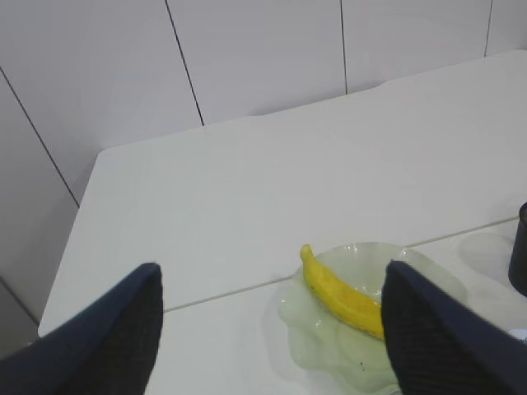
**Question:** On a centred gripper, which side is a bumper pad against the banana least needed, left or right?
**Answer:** Left

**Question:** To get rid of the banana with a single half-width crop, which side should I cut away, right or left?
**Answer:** Right

